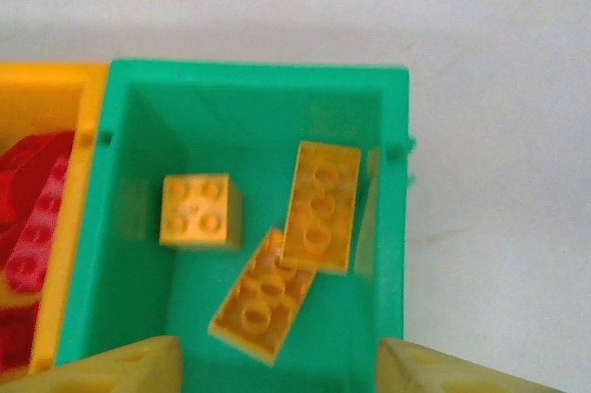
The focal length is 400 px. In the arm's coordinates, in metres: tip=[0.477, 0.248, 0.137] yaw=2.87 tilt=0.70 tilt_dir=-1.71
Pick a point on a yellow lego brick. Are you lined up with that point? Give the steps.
Yellow lego brick: pixel (253, 320)
Where the gripper would land if it went straight down: (300, 328)
Offset right in the picture ~ -0.019 m
Offset up in the picture ~ 0.005 m
Picture right, in the arm's axes = (cos(yaw), sin(yaw)) = (cos(2.87), sin(2.87)) = (-0.963, 0.268)
Picture up, in the arm's axes = (-sin(yaw), cos(yaw)) = (-0.268, -0.963)
Move = offset right * picture right + offset up * picture up = -0.019 * (-0.963, 0.268) + 0.005 * (-0.268, -0.963) = (0.017, -0.010) m
New position = tip + move = (0.477, 0.248) + (0.017, -0.010) = (0.494, 0.238) m
Distance to move = sqrt(0.017**2 + (-0.010)**2) = 0.01972 m
Lined up (within 0.02 m)? 0.01972 < 0.02, so yes
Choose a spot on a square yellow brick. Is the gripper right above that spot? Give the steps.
Square yellow brick: pixel (200, 203)
Where the gripper would land if it went straight down: (300, 328)
Offset right in the picture ~ -0.044 m
Offset up in the picture ~ 0.058 m
Picture right, in the arm's axes = (cos(yaw), sin(yaw)) = (cos(2.87), sin(2.87)) = (-0.963, 0.268)
Picture up, in the arm's axes = (-sin(yaw), cos(yaw)) = (-0.268, -0.963)
Move = offset right * picture right + offset up * picture up = -0.044 * (-0.963, 0.268) + 0.058 * (-0.268, -0.963) = (0.027, -0.068) m
New position = tip + move = (0.477, 0.248) + (0.027, -0.068) = (0.504, 0.180) m
Distance to move = sqrt(0.027**2 + (-0.068)**2) = 0.073 m
Lined up (within 0.02 m)? 0.073 >= 0.02, so no
